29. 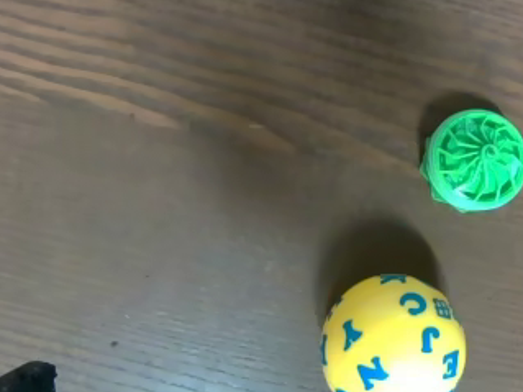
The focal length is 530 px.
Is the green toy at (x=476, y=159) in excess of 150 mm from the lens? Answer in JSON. {"answer": true}
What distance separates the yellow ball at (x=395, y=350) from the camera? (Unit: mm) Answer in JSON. {"answer_mm": 212}
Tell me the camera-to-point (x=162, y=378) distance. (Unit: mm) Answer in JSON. {"answer_mm": 275}
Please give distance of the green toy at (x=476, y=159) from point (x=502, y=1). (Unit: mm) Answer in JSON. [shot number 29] {"answer_mm": 109}
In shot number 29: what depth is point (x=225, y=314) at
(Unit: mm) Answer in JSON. {"answer_mm": 279}
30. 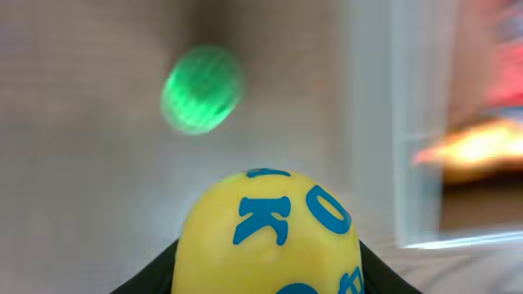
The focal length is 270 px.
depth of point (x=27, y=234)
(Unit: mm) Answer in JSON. {"answer_mm": 217}
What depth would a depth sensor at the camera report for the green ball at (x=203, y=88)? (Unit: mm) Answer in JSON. {"answer_mm": 193}
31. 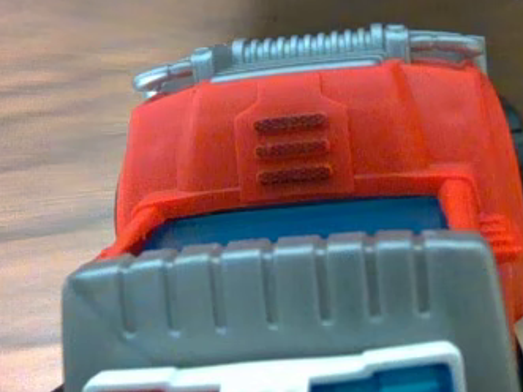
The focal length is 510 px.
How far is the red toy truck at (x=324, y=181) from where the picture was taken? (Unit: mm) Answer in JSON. {"answer_mm": 70}
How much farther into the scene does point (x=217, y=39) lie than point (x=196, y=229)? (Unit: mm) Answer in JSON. {"answer_mm": 43}
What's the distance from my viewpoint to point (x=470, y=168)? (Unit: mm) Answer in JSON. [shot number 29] {"answer_mm": 256}
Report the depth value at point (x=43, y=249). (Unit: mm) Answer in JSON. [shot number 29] {"answer_mm": 286}
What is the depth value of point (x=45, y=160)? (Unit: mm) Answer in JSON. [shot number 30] {"answer_mm": 211}
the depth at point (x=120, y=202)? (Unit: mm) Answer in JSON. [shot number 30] {"answer_mm": 223}
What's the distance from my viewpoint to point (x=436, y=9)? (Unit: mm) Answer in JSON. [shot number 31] {"answer_mm": 103}
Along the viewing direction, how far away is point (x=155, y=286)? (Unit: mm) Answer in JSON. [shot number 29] {"answer_mm": 282}
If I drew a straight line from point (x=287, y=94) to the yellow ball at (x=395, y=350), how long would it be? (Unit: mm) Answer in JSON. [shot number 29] {"answer_mm": 149}
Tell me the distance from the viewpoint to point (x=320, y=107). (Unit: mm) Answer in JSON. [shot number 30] {"answer_mm": 236}
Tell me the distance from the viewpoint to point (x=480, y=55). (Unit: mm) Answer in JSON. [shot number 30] {"answer_mm": 249}
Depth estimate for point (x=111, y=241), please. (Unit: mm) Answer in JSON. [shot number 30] {"answer_mm": 227}
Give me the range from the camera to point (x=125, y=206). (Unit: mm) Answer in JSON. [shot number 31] {"answer_mm": 80}
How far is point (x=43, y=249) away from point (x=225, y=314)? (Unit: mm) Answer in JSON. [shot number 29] {"answer_mm": 100}
